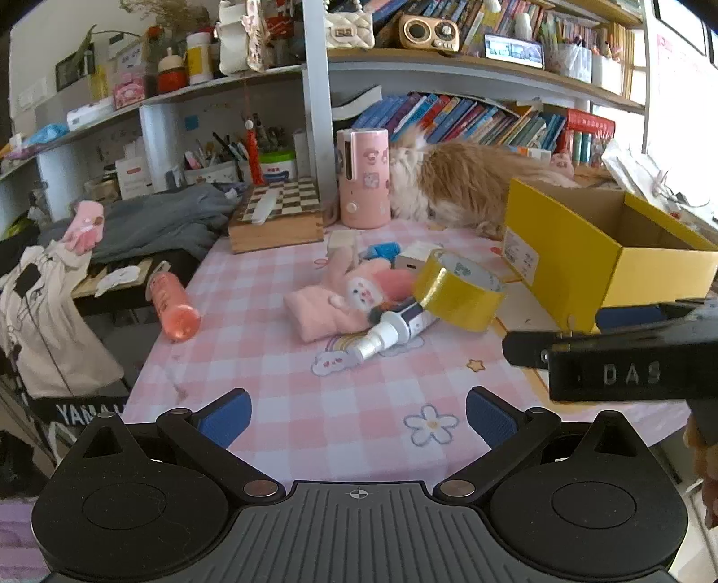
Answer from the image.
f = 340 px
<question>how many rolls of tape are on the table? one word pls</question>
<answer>One</answer>
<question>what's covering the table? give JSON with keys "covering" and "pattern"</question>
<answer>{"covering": "tablecloth", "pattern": "pink and white checks"}</answer>
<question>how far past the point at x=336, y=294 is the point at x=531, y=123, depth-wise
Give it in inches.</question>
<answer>13.6</answer>
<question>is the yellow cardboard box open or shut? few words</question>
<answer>open at the top</answer>
